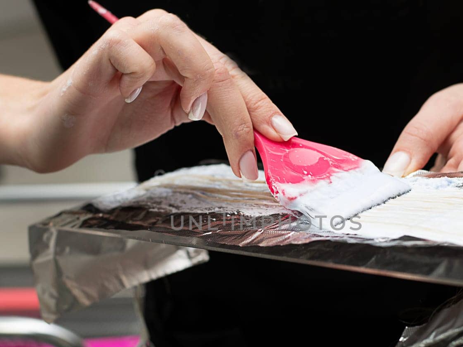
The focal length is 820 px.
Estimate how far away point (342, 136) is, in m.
0.57
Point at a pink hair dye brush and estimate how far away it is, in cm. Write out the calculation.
Position in the image: (324, 180)
Endpoints: (263, 163), (408, 191)
Size in pixels = sqrt((408 - 263)**2 + (191 - 163)**2) = 148 px
Physical size ~ 8.0 cm
Distance from the camera = focal length * physical size / size in pixels = 820 * 8.0 / 148 = 44.3 cm
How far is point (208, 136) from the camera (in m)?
0.57
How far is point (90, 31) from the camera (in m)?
0.58
